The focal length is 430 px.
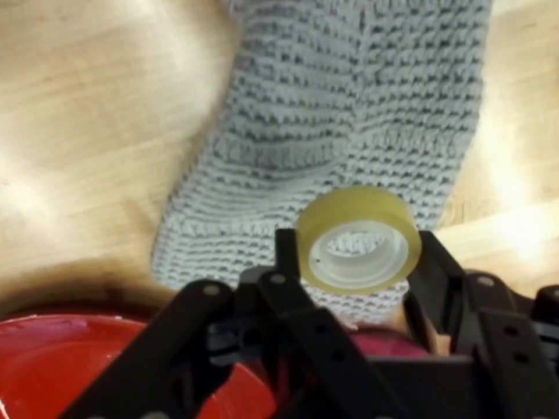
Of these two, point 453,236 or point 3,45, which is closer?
point 3,45

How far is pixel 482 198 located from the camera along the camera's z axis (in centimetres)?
23.1

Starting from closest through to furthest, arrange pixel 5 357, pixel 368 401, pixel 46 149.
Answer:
1. pixel 368 401
2. pixel 46 149
3. pixel 5 357

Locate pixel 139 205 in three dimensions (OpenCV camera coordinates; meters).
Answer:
(-0.075, -0.002, 0.230)

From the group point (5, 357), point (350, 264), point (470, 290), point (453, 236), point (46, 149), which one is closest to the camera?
point (470, 290)

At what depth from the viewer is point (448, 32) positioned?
0.172 metres

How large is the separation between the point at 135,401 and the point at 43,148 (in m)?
0.174

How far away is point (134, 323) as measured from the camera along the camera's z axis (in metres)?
0.238

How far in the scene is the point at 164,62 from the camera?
0.193 metres

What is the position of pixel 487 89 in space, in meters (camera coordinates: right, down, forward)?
(0.099, -0.057, 0.203)

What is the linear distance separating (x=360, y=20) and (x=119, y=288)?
200 mm

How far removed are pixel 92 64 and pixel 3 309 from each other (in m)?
0.172

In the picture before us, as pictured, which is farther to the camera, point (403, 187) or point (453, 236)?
point (453, 236)

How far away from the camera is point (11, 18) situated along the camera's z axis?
0.183m

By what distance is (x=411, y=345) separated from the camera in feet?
0.898

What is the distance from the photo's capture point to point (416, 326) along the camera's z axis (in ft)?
0.914

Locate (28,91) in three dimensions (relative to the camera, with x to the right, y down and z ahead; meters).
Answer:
(-0.117, -0.055, 0.198)

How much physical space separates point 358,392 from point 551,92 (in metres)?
0.195

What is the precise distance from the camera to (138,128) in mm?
208

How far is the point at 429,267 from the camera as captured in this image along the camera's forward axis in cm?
14.8

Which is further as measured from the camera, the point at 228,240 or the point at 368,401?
the point at 228,240

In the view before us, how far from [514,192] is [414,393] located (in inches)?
7.15
